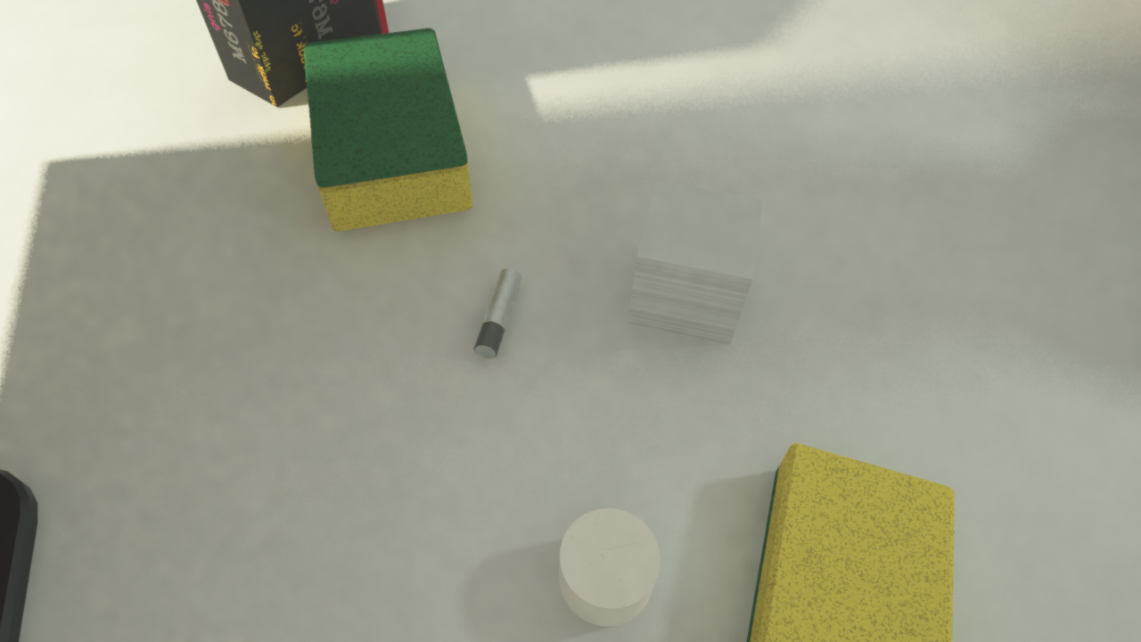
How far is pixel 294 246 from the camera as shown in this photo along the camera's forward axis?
0.37 metres

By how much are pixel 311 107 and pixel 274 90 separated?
2.51 inches

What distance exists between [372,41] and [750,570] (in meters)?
0.32

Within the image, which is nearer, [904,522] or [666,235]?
[904,522]

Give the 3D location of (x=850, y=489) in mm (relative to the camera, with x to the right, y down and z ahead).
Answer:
(101, 61, 271)

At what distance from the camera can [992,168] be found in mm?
410

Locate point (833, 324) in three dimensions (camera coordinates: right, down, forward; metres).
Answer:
(0.121, 0.001, 0.346)

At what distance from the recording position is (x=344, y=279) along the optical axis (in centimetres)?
35.4

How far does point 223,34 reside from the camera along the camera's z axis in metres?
0.41

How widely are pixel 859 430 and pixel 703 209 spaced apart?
0.11 meters

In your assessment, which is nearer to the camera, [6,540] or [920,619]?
[920,619]

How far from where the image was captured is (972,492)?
0.980 feet

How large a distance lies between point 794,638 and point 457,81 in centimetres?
34.5

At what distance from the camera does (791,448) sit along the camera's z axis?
11.10 inches

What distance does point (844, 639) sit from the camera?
0.791 ft

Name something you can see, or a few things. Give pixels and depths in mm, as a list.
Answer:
- battery [497,314]: 332 mm

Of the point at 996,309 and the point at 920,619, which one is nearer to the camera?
the point at 920,619

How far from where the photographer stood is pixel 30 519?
27.7cm
